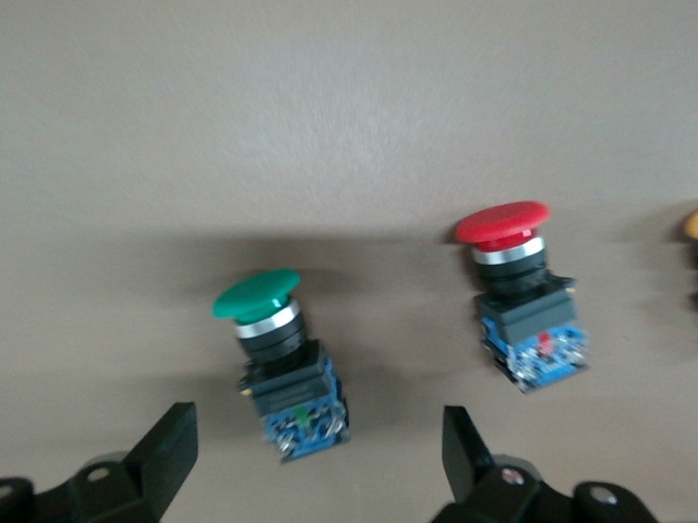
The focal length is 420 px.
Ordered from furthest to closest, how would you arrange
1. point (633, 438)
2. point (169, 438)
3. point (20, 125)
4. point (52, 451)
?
point (633, 438) > point (52, 451) > point (20, 125) > point (169, 438)

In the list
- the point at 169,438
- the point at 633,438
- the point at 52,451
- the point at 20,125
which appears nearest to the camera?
the point at 169,438

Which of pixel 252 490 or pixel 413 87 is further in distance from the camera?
pixel 252 490

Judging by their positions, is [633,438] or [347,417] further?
[633,438]

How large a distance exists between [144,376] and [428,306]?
14.2 centimetres

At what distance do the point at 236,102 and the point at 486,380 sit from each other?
0.593 ft

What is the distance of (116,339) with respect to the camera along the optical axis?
0.199m

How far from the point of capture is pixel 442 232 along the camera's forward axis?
0.202 metres

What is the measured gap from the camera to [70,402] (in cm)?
20.2

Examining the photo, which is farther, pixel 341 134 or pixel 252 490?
pixel 252 490

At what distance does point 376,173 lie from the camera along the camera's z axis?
196mm

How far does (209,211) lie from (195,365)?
0.075m

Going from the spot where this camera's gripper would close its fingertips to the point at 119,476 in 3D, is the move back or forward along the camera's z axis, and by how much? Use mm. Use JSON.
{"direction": "back", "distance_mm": 58}

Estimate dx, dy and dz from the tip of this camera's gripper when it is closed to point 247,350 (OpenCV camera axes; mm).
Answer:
(-34, -22, 18)

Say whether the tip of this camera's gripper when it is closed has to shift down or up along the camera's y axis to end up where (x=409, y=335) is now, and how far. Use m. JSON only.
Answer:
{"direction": "up", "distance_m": 0.024}

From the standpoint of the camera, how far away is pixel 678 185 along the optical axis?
20.6cm

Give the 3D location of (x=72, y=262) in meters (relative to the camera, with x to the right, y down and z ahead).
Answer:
(-0.129, -0.001, 0.193)

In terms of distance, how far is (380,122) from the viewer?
192mm

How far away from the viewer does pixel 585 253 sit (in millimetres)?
208

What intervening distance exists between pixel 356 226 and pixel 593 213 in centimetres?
11.7

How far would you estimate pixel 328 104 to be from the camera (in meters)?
0.190

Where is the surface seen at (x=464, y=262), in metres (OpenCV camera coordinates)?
(0.054, -0.001, 0.205)

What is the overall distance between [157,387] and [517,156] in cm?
20.6

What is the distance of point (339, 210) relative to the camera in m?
0.197

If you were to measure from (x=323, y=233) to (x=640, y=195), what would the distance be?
157 mm

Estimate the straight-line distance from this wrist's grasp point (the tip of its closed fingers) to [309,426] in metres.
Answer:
0.027

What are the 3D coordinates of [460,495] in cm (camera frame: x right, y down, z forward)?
(3.2, 6.8, 12.2)
